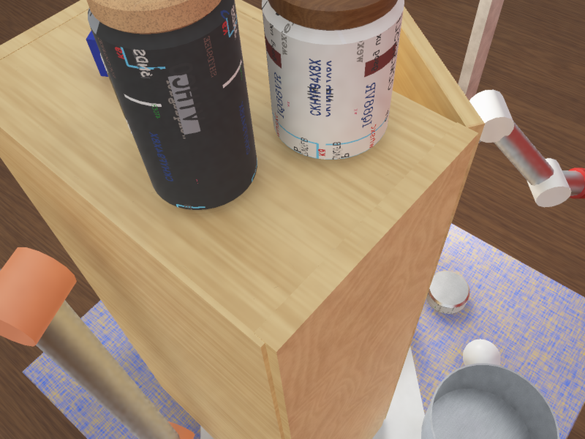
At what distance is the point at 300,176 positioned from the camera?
36.9 cm

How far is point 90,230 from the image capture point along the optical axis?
433 millimetres

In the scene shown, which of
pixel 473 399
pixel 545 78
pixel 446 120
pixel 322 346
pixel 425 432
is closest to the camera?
pixel 322 346

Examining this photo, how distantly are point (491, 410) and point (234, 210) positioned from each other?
2.725 ft

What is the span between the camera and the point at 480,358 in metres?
0.992

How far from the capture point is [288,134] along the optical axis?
1.203ft

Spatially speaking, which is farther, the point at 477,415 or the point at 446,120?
the point at 477,415

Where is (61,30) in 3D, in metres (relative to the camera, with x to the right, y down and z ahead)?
(-0.201, -0.164, 0.477)

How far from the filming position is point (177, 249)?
339 millimetres

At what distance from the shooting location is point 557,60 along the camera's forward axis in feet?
8.209

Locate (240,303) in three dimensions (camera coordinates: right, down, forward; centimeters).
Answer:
(-3.0, 4.8, 31.6)

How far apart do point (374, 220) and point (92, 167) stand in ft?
0.650

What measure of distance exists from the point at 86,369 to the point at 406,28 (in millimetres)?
422

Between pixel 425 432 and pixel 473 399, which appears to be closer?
pixel 425 432

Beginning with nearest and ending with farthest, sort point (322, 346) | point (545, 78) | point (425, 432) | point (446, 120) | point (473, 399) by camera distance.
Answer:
point (322, 346) → point (446, 120) → point (425, 432) → point (473, 399) → point (545, 78)

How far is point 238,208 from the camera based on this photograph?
0.356 meters

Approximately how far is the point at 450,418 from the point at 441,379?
74 millimetres

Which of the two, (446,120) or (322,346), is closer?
(322,346)

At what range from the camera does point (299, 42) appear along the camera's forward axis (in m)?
0.299

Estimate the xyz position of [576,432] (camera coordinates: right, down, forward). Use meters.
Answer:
(0.812, 0.609, 1.567)

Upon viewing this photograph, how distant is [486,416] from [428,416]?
6.23 inches

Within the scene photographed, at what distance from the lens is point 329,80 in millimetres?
315

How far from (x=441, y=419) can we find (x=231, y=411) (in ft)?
1.837
